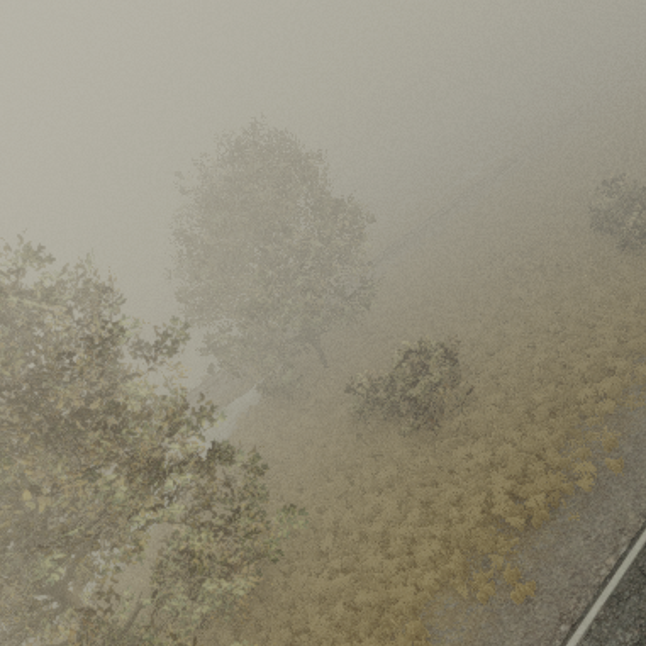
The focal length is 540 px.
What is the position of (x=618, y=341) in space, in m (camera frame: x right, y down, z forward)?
(11.30, 0.87, 22.22)

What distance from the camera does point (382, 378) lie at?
23.4 m

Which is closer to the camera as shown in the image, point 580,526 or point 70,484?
point 70,484

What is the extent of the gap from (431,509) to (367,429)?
6.48m

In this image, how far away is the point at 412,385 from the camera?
20797mm

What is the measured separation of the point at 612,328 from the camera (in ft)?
73.3

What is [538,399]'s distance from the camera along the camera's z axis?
2032 cm

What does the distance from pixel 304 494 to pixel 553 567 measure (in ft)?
32.1

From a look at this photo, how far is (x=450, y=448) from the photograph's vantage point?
806 inches

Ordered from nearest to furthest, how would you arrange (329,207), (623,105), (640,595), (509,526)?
1. (640,595)
2. (509,526)
3. (329,207)
4. (623,105)

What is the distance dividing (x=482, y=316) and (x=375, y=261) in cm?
2080

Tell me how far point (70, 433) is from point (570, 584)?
40.3 ft

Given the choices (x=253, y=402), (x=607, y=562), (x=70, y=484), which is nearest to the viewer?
(x=70, y=484)

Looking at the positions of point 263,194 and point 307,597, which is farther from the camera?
point 263,194

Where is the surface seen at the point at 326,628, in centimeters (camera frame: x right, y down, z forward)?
(9, 884, 1493)

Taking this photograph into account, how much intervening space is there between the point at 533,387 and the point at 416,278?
19015 millimetres

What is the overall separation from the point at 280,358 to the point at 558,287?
15022 mm

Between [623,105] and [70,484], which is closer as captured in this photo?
[70,484]

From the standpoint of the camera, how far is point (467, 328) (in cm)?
2872

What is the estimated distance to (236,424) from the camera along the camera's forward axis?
3075 cm
